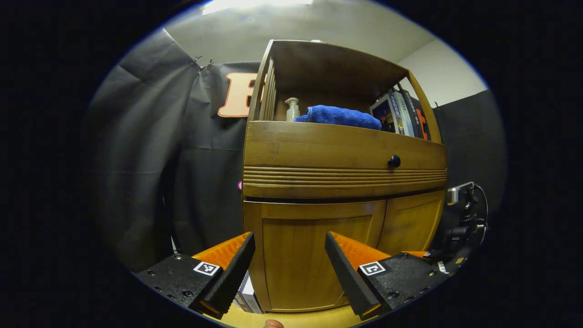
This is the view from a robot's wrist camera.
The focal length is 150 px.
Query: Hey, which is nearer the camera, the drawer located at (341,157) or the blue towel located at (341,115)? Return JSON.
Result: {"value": "drawer"}
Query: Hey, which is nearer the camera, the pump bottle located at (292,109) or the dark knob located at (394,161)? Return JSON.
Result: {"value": "dark knob"}
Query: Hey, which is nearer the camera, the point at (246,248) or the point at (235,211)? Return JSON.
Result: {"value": "point at (246,248)"}
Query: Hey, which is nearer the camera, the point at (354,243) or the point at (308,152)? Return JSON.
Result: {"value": "point at (354,243)"}
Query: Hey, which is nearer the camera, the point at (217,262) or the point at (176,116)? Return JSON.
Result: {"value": "point at (217,262)"}
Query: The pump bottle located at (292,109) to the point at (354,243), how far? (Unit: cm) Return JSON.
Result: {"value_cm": 47.3}
